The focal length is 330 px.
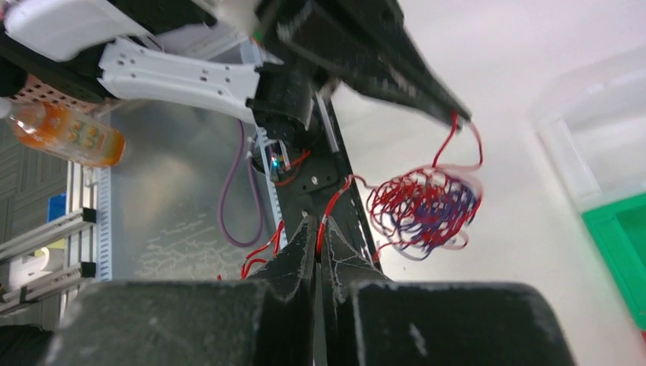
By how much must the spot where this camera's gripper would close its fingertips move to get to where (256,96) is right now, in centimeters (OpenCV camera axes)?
(-7.8, -12.4, 25.3)

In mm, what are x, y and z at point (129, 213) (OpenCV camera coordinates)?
(-364, 54, 620)

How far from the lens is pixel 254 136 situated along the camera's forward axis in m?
0.571

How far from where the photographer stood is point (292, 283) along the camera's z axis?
2.95 inches

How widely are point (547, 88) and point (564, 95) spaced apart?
0.84 inches

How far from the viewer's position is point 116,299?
3.4 centimetres

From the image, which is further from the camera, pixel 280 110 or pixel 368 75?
pixel 280 110

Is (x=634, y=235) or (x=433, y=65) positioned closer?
(x=634, y=235)

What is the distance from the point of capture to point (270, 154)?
0.548 metres

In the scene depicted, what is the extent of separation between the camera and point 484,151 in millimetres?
438

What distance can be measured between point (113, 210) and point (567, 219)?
73.7 cm

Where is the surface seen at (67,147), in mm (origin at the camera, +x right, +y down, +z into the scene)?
(-446, -64, 573)

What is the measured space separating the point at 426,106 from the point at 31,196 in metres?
2.708

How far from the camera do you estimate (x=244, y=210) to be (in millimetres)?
535

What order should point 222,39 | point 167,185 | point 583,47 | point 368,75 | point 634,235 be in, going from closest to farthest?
point 368,75 → point 634,235 → point 583,47 → point 167,185 → point 222,39

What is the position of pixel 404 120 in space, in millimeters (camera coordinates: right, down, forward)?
(124, -94, 488)

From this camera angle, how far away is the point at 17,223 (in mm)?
2071

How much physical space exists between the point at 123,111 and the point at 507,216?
755 mm

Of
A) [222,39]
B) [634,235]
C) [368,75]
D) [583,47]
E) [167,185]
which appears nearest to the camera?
[368,75]

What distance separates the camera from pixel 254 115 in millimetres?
413

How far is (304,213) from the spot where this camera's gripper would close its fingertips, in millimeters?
347

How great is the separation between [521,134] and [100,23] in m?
0.492

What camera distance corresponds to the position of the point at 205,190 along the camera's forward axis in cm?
57.4

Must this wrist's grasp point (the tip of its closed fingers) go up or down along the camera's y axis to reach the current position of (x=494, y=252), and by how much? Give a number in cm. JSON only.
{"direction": "down", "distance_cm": 6.7}

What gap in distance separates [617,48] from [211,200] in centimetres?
61.9

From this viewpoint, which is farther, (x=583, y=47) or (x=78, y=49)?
(x=583, y=47)

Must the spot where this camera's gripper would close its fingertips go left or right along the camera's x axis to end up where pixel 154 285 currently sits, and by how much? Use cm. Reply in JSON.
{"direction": "left", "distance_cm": 1.6}
